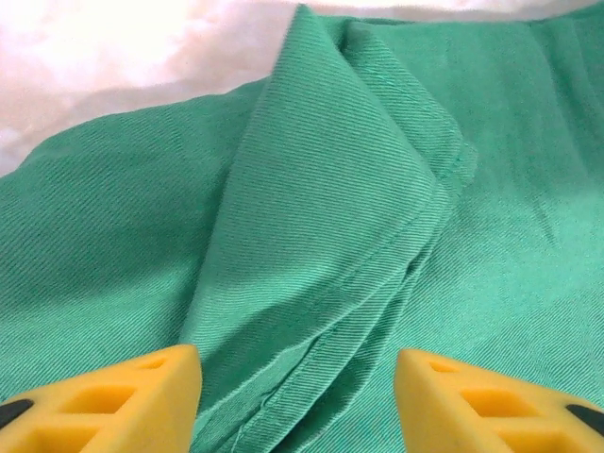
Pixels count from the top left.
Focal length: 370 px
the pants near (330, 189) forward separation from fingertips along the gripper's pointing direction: 68 mm
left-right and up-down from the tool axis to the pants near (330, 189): Right: 12 mm / up: 22 mm
